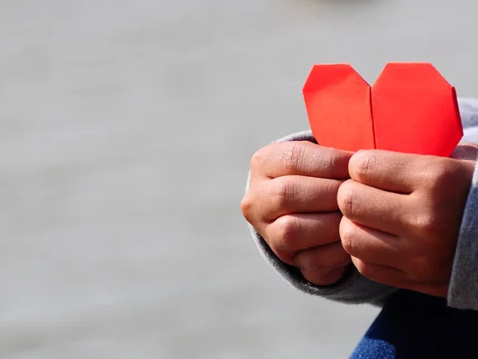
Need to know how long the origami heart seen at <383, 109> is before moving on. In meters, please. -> 0.090 m
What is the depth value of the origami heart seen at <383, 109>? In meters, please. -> 0.652 m
